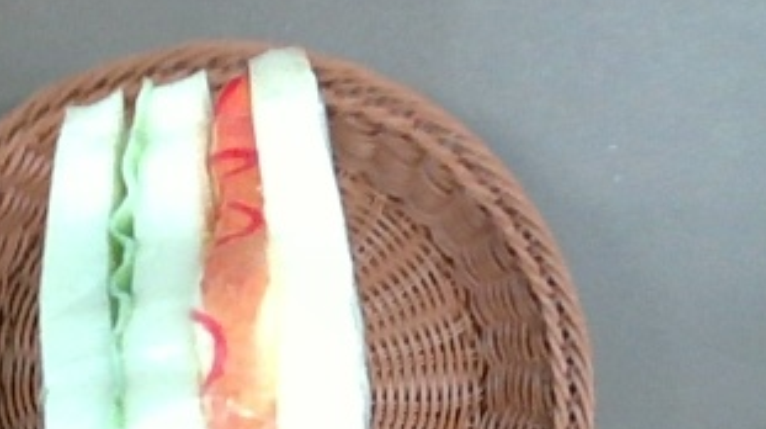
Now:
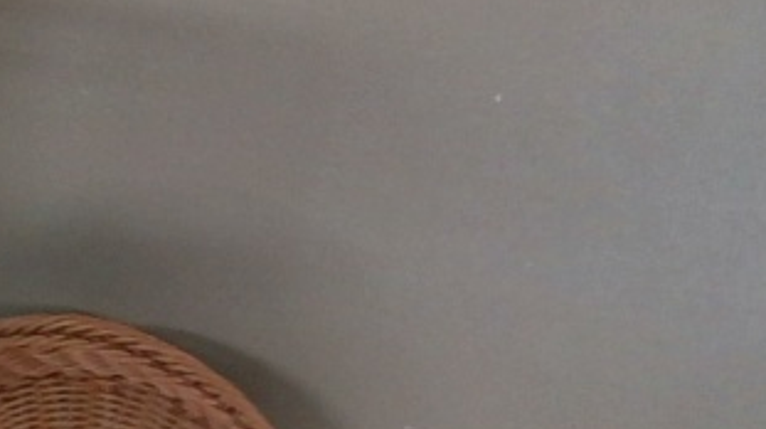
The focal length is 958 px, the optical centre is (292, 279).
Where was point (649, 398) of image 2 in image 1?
out of view
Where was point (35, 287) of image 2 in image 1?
[110, 49]
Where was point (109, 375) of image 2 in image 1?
hidden
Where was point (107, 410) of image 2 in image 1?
hidden
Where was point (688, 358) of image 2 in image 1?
out of view
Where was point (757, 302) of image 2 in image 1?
out of view
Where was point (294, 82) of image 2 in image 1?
out of view
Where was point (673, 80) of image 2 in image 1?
out of view
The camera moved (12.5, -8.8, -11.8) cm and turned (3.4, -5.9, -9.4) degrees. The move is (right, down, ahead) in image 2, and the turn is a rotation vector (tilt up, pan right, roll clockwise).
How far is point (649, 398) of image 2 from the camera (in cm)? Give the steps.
Same point in image 1: out of view, so can't triangulate
Depth ~ 50.3 cm
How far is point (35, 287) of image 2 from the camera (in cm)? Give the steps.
Same point in image 1: (110, 49)
Lens distortion: small
Corrected for the turn = (110, 49) rotated by (-3.4, 5.9, 9.4) degrees = (246, 93)
Parallax in x = 246 - 35 = 211 px
Pixels from centre = 246 - 292 = -46 px
Depth = (focal length * move right - pixels from centre * move ahead) / parallax = (958 * 12.5 - (-46) * (-11.8)) / 211 = (11975 - 542.8) / 211 = 11432.2 / 211 = 54.2 cm
